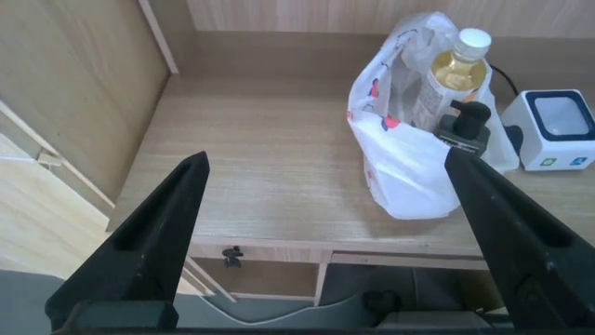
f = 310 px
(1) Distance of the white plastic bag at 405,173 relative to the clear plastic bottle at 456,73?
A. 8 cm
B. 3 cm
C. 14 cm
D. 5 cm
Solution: C
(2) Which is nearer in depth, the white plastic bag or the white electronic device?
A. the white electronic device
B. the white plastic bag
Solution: B
